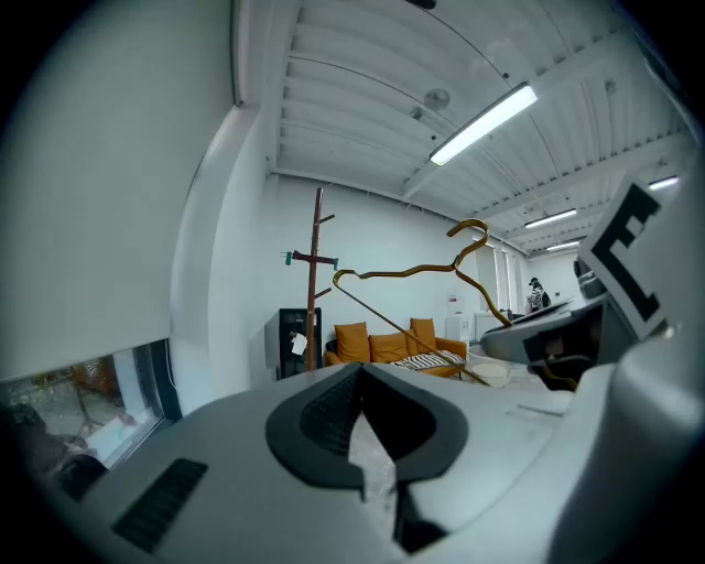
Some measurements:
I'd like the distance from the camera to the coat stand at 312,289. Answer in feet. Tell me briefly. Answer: It's 2.6 ft away.
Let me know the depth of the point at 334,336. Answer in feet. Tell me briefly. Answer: 6.3 ft, roughly.
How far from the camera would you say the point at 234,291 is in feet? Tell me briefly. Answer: It's roughly 3.5 ft from the lens.
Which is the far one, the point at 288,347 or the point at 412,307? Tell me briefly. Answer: The point at 412,307 is the farther one.
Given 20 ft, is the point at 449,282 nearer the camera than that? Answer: yep
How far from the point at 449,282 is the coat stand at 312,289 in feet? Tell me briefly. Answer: Straight line: 9.0 ft.
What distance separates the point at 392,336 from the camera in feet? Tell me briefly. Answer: Roughly 6.7 ft.
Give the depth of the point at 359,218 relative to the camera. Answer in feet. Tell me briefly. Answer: I'd estimate 7.5 ft.
